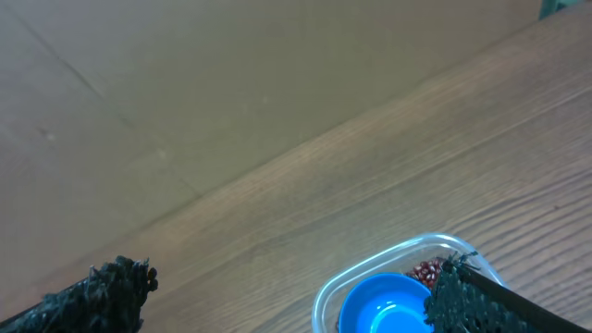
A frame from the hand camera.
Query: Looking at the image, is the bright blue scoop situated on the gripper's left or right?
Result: Right
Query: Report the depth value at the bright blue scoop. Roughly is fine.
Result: 29 centimetres
